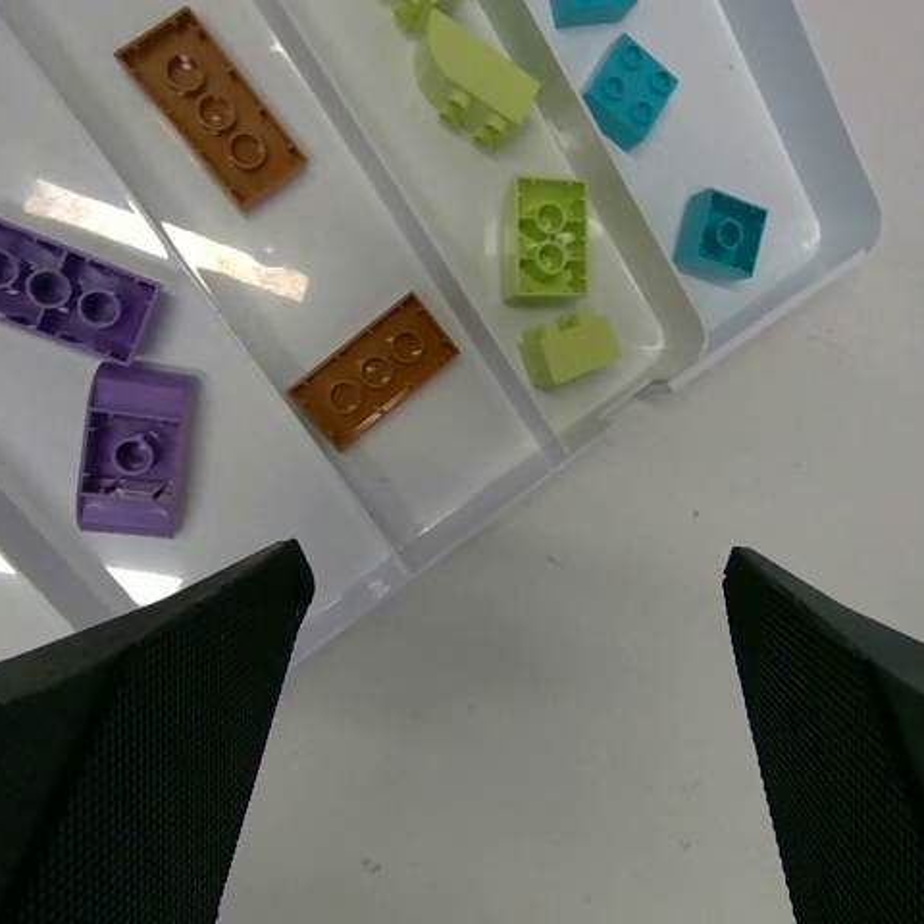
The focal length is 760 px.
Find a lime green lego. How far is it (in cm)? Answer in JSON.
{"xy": [482, 95], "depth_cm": 28.3}
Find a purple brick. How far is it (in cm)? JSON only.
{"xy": [12, 274], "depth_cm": 25.1}
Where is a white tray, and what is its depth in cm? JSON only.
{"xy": [51, 143], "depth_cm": 26.6}
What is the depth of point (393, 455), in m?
0.318
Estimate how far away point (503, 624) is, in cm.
34.8
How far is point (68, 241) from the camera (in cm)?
27.1
